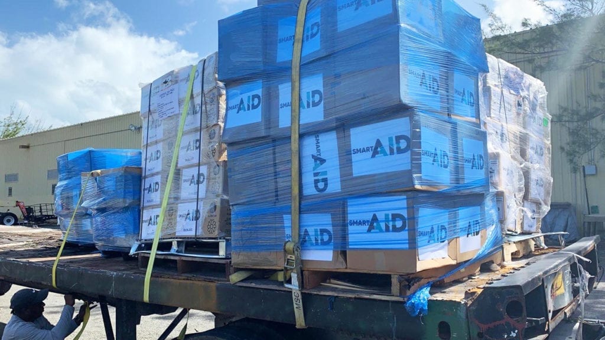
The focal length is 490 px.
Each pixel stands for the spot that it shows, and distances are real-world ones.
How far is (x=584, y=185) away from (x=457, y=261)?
37.5 feet

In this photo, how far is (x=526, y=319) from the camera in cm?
192

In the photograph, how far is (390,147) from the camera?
84.6 inches

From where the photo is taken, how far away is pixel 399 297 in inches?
81.8

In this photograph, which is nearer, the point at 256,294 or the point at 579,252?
the point at 256,294

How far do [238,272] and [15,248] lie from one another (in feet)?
13.3

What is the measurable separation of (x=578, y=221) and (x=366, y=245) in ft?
38.9

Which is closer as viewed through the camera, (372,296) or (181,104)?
(372,296)

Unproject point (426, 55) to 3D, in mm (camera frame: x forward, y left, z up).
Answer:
(2303, -587, 542)

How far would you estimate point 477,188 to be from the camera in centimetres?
255

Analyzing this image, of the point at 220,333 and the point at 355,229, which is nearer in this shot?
the point at 355,229

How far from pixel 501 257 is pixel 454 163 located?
1.07 metres

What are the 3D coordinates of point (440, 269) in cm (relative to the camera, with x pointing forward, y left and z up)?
(237, -67, -48)

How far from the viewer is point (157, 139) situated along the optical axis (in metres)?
3.77

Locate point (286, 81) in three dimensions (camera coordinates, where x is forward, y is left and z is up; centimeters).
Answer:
(257, 9, 47)

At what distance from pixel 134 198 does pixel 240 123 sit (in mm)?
1773

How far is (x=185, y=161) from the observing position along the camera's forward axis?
134 inches

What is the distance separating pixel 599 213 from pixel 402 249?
1177cm

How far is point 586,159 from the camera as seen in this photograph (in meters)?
11.8

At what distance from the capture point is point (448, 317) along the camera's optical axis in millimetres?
1947

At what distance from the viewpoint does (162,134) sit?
3.72 m

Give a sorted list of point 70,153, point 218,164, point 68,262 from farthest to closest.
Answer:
point 70,153 → point 68,262 → point 218,164

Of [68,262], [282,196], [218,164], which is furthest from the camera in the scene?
[68,262]
